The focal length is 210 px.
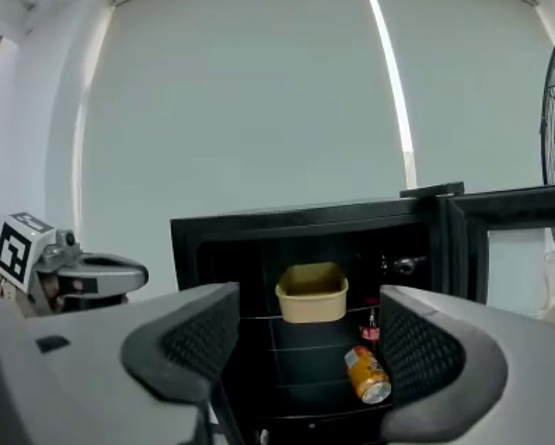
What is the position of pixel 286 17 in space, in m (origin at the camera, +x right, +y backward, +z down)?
(0.013, -0.769, -1.013)

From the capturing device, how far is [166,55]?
870 mm

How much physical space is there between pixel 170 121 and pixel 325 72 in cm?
76.8

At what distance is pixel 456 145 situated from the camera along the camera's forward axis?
0.74m

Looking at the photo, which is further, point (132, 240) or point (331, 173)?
point (132, 240)

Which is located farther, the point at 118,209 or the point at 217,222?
the point at 118,209

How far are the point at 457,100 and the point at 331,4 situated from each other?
82.9cm

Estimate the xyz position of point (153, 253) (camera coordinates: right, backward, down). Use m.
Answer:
(-0.602, -0.986, 0.161)

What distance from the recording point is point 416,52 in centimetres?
70.3

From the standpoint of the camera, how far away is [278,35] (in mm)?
787

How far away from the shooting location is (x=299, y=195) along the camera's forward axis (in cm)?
86.4

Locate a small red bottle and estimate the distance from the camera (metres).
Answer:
(372, 326), 0.443 metres

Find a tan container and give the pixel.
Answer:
[313,292]

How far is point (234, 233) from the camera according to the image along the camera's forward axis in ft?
0.91

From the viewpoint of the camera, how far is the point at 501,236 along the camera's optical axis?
0.539ft

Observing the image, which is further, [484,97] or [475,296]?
[484,97]

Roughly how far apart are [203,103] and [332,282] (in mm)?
924

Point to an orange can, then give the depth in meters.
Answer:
[367,375], 0.353 meters

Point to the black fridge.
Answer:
[279,243]

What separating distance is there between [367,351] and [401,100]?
38.30 inches

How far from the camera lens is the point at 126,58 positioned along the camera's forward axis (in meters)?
0.91
